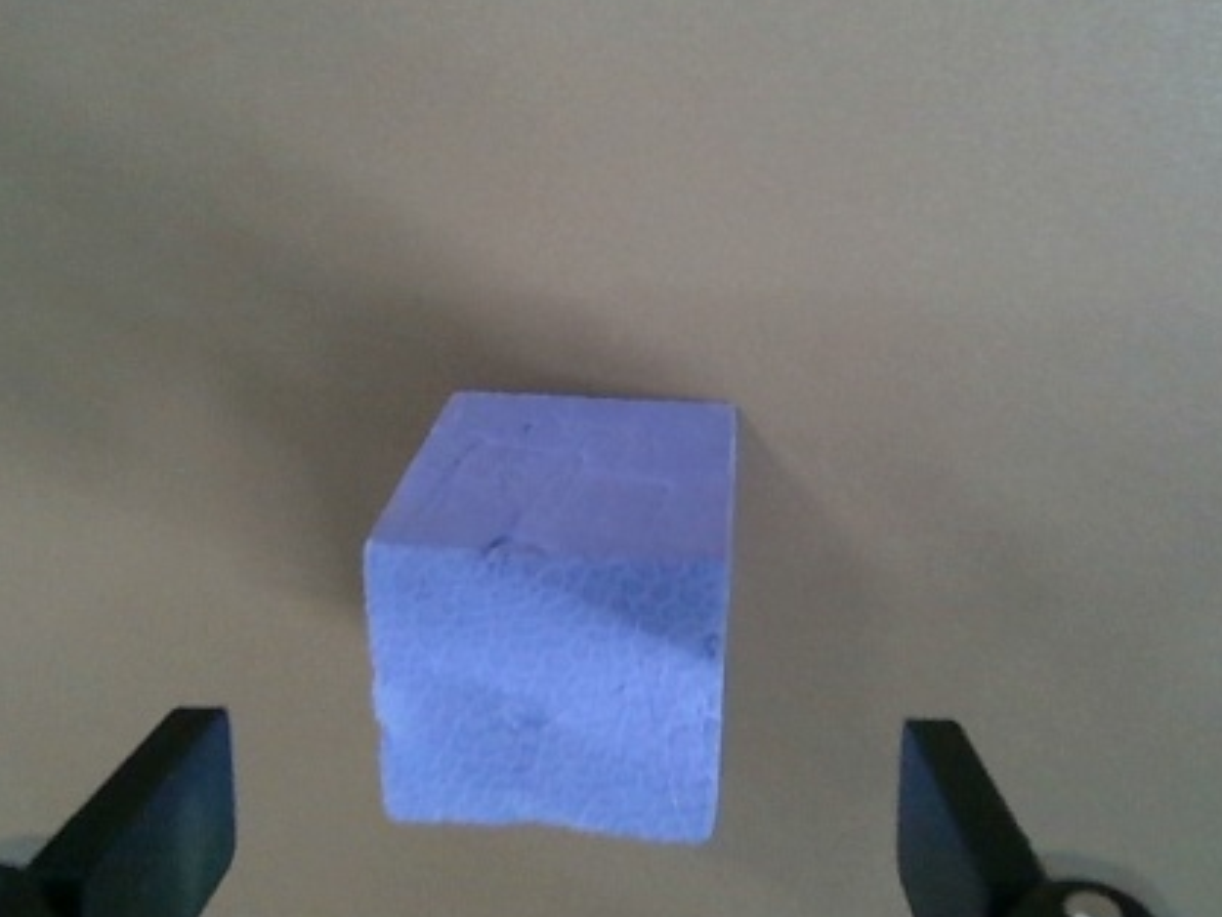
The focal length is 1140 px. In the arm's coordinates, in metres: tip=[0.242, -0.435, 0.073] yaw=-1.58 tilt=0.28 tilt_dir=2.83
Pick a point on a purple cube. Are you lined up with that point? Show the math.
Purple cube: pixel (549, 555)
Going straight down, the gripper lands at: (584, 691)
Offset right in the image: about -0.005 m
Offset up in the image: about 0.025 m
Image right, in the arm's axes = (cos(yaw), sin(yaw)) = (cos(-1.58), sin(-1.58)) = (-0.009, -1.000)
Image up, in the arm's axes = (-sin(yaw), cos(yaw)) = (1.000, -0.009)
Move = offset right * image right + offset up * image up = -0.005 * (-0.009, -1.000) + 0.025 * (1.000, -0.009) = (0.025, 0.005) m
Goal = tip + move = (0.242, -0.435) + (0.025, 0.005) = (0.267, -0.430) m
Distance to move = sqrt(0.025^2 + 0.005^2) = 0.025 m
Lined up (within 0.02 m)? 0.025 >= 0.02, so no
